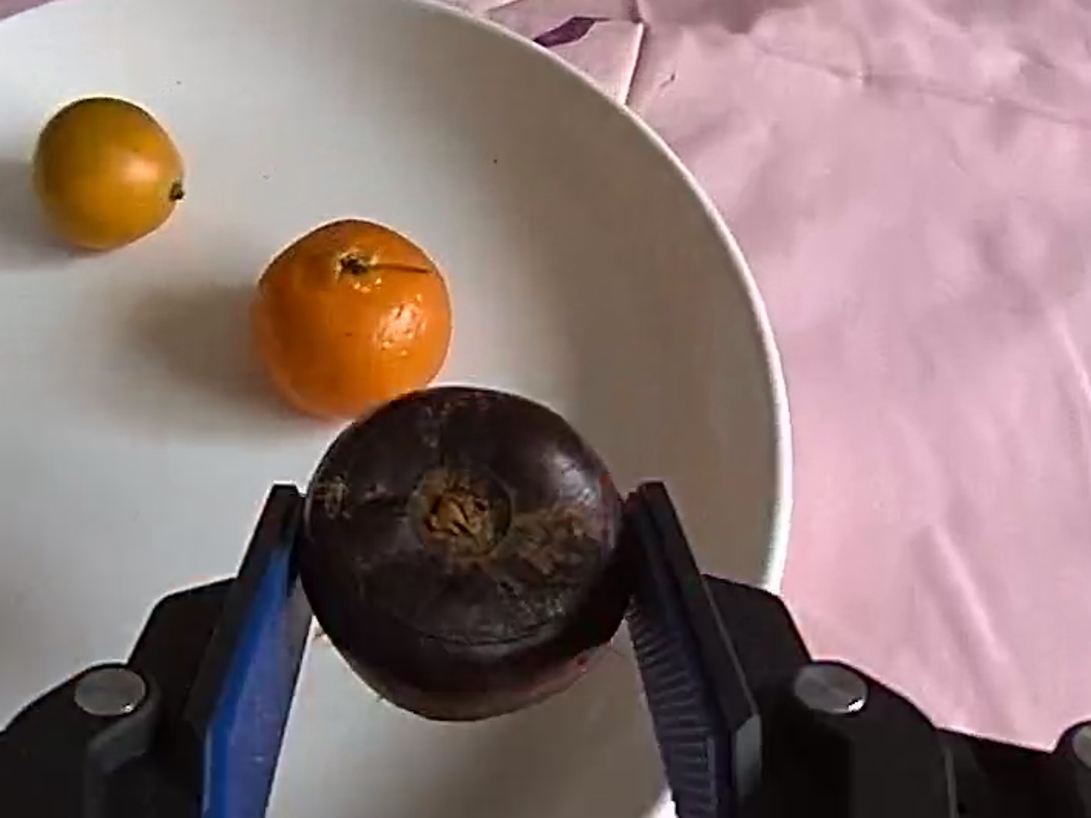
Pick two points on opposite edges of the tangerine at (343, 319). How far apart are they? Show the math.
Actual size ≈ 4.0 cm
Edge pixels: (260, 355), (443, 277)
Apparent size = √((443 - 260)² + (355 - 277)²) = 199 px
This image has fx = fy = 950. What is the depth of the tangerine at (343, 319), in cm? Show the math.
Depth = focal length · actual size / apparent size = 950 · 4.0 / 199 = 19.1 cm
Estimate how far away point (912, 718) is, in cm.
6.8
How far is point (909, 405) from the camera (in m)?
0.208
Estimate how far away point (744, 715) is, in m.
0.072
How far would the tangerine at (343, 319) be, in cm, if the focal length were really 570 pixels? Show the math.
Depth = focal length · actual size / apparent size = 570 · 4.0 / 199 = 11.5 cm
